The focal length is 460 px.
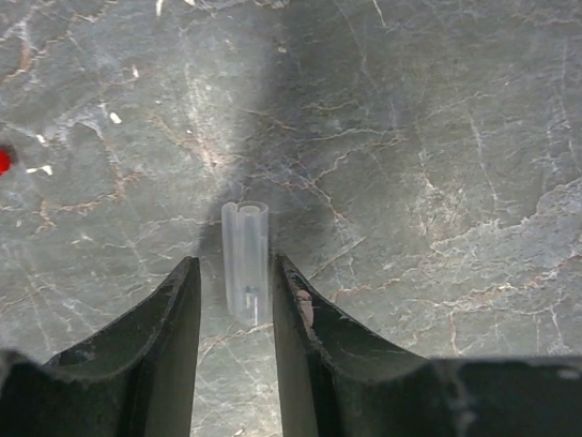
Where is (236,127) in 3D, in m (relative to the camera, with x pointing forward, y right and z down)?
(0.136, -0.016, -0.027)

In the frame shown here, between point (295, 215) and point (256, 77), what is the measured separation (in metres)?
0.044

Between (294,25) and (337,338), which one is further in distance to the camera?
(294,25)

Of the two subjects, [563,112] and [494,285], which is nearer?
[563,112]

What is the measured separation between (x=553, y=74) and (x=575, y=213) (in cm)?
4.1

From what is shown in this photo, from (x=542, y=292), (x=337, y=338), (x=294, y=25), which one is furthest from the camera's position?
(x=542, y=292)

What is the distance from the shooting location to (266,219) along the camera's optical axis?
0.146 m

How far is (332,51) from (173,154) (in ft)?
0.182

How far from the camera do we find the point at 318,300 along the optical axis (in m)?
0.107

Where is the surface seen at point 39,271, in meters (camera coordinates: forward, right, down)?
(0.161, -0.093, 0.020)

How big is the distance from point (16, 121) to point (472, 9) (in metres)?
0.137

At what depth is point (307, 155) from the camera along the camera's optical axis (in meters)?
0.138

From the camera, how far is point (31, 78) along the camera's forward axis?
133mm

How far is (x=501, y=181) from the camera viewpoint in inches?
5.43

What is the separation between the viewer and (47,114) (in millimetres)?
137

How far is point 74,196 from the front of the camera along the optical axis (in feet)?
0.486

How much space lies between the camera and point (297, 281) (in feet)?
0.393

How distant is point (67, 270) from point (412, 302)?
120 mm

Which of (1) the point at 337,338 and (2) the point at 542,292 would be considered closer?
(1) the point at 337,338

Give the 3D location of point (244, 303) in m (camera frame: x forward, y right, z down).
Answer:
(0.159, -0.016, 0.029)

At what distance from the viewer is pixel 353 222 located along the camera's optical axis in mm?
146

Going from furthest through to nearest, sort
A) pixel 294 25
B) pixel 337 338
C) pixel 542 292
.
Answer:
pixel 542 292
pixel 294 25
pixel 337 338

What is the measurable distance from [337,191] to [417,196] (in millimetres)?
23
